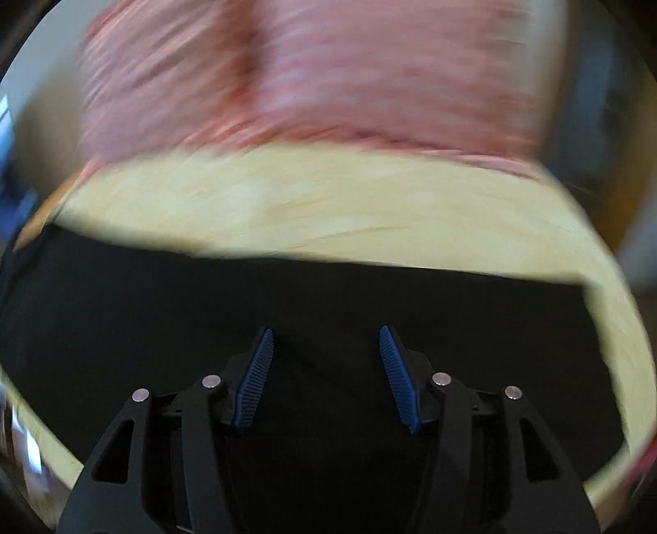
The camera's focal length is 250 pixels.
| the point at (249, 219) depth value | 19.2 centimetres |
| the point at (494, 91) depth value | 22.8 centimetres |
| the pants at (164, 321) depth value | 13.0 centimetres |
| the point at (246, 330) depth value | 12.8 centimetres |
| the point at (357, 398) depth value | 10.6 centimetres |
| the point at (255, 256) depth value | 16.4 centimetres |
